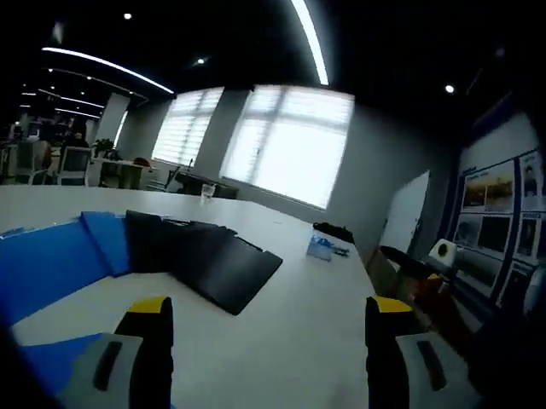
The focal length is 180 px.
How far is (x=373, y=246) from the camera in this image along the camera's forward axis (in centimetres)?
198.5

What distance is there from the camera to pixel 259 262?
469mm

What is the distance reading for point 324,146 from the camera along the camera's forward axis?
7.277 feet

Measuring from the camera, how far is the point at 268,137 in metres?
2.554

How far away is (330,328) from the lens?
275 millimetres

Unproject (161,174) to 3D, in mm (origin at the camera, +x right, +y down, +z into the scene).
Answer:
(-2630, -1016, 3672)

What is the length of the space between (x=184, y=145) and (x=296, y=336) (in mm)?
4052

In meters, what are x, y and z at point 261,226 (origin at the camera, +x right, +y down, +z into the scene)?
(-0.052, 0.052, 0.965)

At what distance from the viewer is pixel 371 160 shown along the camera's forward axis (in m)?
1.965

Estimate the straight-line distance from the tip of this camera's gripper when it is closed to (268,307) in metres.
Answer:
0.211

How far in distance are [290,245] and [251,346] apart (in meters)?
0.582

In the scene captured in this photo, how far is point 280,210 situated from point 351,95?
2060 millimetres

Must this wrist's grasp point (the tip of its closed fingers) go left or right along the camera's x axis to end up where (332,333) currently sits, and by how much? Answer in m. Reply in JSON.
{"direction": "right", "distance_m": 0.112}

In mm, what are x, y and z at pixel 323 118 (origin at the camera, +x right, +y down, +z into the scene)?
(741, -1378, 2196)

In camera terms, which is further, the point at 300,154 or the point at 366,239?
the point at 300,154

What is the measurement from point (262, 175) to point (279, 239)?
1.940 metres

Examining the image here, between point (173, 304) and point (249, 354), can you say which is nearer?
point (249, 354)

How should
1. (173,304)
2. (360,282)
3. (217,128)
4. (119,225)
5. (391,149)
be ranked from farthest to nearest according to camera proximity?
1. (217,128)
2. (391,149)
3. (360,282)
4. (119,225)
5. (173,304)

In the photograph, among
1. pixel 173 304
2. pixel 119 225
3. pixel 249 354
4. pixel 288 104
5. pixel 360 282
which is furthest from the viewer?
pixel 288 104

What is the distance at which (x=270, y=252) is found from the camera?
55.8cm

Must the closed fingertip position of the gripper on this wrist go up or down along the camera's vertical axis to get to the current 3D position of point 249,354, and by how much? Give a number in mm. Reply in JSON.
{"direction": "down", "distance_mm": 127}

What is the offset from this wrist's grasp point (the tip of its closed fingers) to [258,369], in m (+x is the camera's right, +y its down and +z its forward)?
(-0.013, 0.134, 0.035)

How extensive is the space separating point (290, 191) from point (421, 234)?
1864mm

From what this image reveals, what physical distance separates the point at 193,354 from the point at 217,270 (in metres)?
0.210

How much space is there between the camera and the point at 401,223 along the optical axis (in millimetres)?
1018

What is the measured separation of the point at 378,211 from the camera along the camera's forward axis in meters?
1.956

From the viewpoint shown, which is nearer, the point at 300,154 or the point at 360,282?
the point at 360,282
